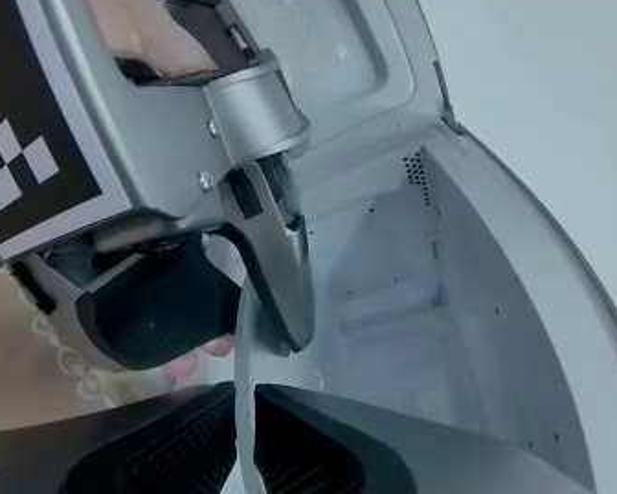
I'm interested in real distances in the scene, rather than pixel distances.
The straight-line distance between pixel (x=349, y=408) and pixel (x=447, y=375) is 33.1 centimetres.
For pixel (x=403, y=158) versus pixel (x=395, y=243), closer to the camera is pixel (x=403, y=158).
Weighing pixel (x=349, y=408) against pixel (x=447, y=375) for camera distance, the nearer is pixel (x=349, y=408).
